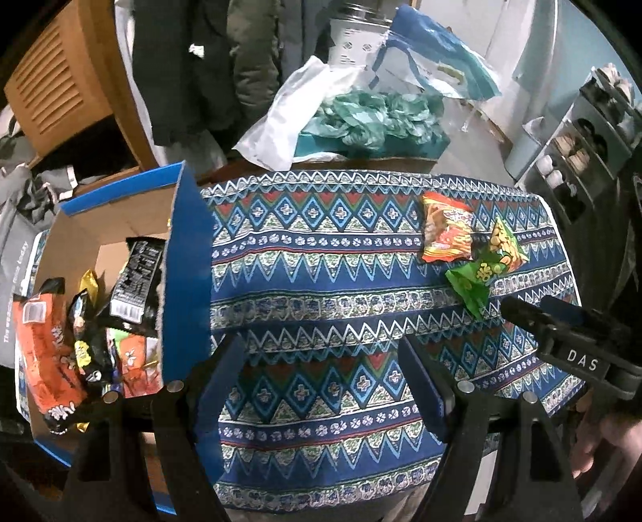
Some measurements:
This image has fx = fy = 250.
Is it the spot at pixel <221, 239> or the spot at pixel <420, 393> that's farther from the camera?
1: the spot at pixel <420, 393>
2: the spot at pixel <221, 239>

2

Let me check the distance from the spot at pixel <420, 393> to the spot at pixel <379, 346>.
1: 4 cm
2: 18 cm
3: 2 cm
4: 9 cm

2

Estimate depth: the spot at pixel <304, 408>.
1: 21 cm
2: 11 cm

1

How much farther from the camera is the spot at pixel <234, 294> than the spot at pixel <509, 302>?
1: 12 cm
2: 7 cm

1

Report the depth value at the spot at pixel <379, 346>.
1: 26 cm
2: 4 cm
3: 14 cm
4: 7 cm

1

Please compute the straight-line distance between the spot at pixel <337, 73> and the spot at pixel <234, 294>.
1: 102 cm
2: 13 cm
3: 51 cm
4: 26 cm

3

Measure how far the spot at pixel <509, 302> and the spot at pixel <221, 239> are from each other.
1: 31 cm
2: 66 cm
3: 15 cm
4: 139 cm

1

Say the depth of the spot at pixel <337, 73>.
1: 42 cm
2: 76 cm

1

